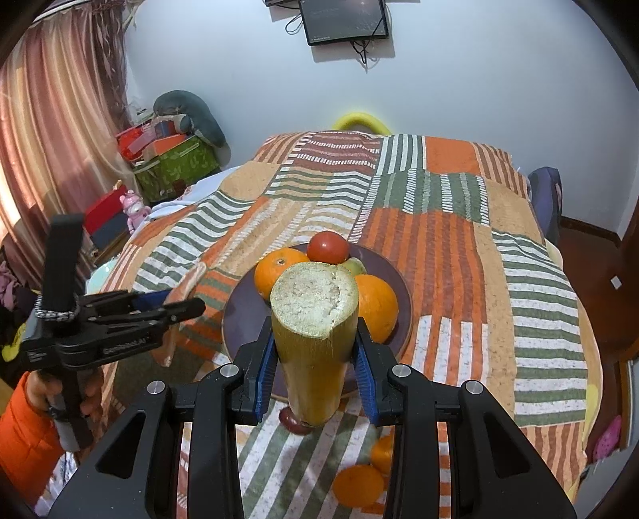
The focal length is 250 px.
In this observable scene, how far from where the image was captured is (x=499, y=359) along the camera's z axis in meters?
0.174

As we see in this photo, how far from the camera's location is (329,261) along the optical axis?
259 mm

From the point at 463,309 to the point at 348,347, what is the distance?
0.195 meters

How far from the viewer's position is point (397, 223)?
1.101 ft

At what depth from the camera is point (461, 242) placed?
11.45 inches

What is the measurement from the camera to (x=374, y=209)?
1.210 feet

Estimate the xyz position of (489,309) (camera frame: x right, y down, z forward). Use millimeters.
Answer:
(190, 48, 213)

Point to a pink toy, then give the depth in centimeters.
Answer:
(134,206), 79.1 centimeters

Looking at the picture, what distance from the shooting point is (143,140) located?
1164mm

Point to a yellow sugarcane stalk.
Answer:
(314, 347)

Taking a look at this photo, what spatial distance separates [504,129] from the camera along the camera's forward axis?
0.831 m

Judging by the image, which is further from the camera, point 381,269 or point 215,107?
point 215,107

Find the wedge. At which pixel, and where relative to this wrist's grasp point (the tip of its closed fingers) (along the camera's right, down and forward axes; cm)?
[186,284], offset (-11.8, -1.9, 7.7)

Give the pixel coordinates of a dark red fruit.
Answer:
(294, 423)

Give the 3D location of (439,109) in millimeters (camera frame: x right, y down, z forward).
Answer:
(633, -773, 930)

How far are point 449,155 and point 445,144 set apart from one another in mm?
52

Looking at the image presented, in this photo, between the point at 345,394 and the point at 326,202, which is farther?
the point at 326,202

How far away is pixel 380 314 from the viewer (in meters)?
0.181

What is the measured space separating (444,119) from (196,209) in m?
1.209

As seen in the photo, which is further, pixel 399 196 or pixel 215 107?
pixel 215 107

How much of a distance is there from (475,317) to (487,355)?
44 mm
